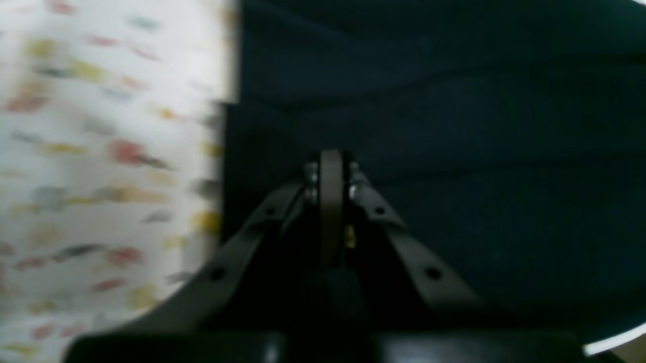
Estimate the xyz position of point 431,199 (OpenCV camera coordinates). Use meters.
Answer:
(0.059, 0.009, 0.157)

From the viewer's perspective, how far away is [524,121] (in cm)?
15.3

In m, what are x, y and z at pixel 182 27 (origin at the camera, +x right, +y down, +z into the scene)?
(-0.080, -0.086, 0.149)

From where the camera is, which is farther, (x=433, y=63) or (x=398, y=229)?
(x=433, y=63)

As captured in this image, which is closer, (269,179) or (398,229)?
(398,229)

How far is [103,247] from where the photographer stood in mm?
156

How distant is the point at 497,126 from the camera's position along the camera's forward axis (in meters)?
0.15

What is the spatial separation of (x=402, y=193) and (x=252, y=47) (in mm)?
117

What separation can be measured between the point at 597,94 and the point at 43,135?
309 millimetres

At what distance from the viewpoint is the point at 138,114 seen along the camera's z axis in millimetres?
152

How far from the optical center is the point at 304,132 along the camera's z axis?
0.15 m

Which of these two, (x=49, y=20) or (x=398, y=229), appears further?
(x=49, y=20)

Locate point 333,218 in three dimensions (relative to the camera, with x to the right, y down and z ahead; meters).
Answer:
(0.002, 0.012, 0.098)

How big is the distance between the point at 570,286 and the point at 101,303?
273mm

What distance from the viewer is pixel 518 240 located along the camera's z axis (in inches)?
6.19

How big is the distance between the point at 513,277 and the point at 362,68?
0.485 ft

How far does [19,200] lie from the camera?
0.492ft

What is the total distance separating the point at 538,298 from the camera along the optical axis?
15.8 cm

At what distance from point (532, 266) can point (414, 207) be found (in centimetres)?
7.7

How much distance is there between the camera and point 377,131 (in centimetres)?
15.4

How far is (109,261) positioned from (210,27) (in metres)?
0.14
